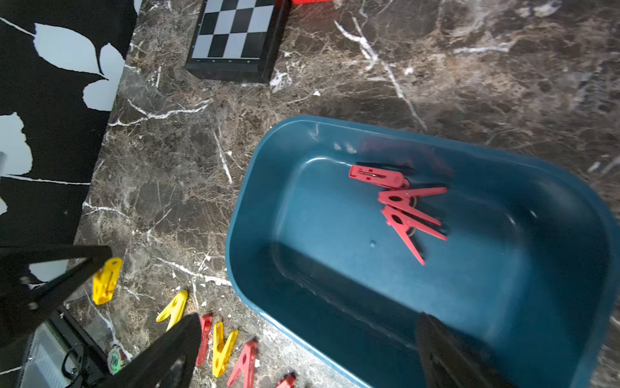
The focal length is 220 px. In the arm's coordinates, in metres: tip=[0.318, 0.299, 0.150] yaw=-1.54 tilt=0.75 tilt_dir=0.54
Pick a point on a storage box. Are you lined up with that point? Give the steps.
Storage box: at (248, 208)
Where the gripper would land if lowered straight down: (362, 278)
Gap right in the image ≈ -0.098 m
Gap up in the image ≈ 0.061 m
Image right, in the arm's axes = (cos(yaw), sin(yaw)) = (cos(-1.54), sin(-1.54)) = (0.031, -1.000)
Image up, in the arm's axes = (-sin(yaw), cos(yaw)) = (1.000, 0.031)
Move = gap right × image right + gap up × image up = -0.098 × (0.031, -1.000) + 0.061 × (1.000, 0.031) = (0.058, 0.100) m
Goal = tip + move = (0.318, 0.299) + (0.058, 0.100) = (0.376, 0.399) m
Length of the move = √(0.058² + 0.100²) = 0.116 m
Lined up (within 0.02 m)? 0.116 ≥ 0.02, so no
